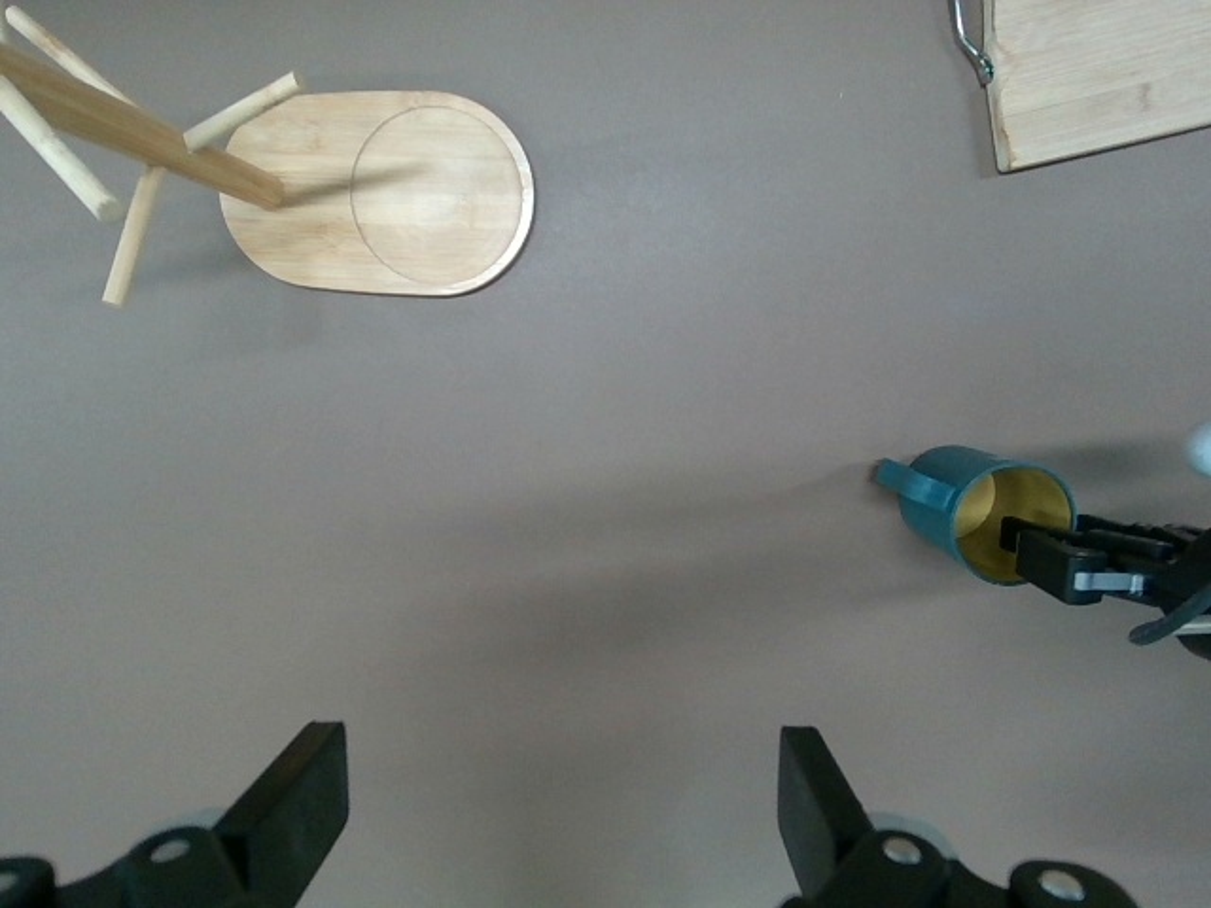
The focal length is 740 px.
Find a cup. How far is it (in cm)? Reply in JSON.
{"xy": [956, 492], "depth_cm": 46.3}
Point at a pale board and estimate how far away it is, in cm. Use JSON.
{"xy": [409, 184], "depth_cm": 50.7}
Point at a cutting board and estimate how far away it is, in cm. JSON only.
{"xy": [1094, 74], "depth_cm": 48.5}
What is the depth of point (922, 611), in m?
0.572
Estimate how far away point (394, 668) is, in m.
0.579
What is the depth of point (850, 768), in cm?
59.6
